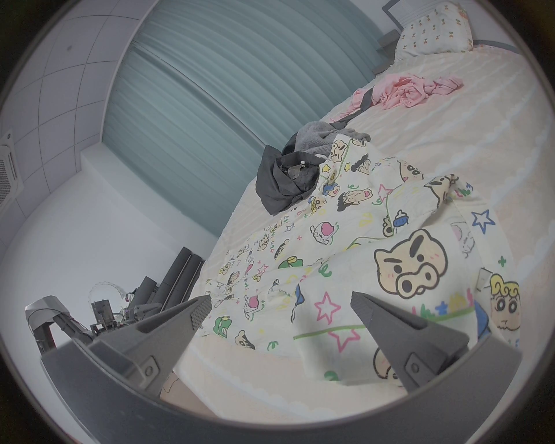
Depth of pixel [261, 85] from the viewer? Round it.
1.1 metres

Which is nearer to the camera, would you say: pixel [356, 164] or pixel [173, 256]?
pixel [356, 164]

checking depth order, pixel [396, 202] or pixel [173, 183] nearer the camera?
pixel [396, 202]

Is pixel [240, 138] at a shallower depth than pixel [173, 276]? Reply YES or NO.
YES

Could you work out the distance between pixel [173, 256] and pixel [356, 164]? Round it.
2.4 metres

